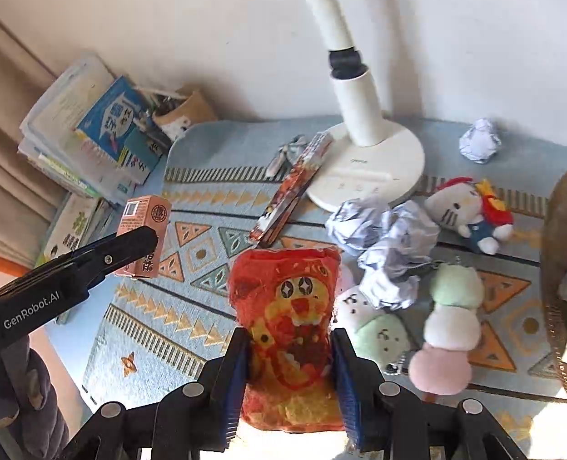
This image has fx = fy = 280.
If you measured straight from the surface at x=255, y=390 to the surface at x=63, y=235 with a ruler, what would you get (centimetres)? Answer: 66.0 cm
If you measured straight from the surface at x=331, y=210 to the surface at x=353, y=58 with a ruler, what would you get (centimetres)? Answer: 16.7 cm
If you measured straight from the surface at x=163, y=272 to the surface at x=67, y=193 with a ruler, what would you get (centimetres)? Answer: 51.2 cm
Would the surface at x=255, y=390 be farther from the viewpoint than the surface at x=169, y=87? (yes/no) Answer: no
Looking at this photo, what's the depth of the surface at x=63, y=235 (centimetres)? Answer: 51.0 cm
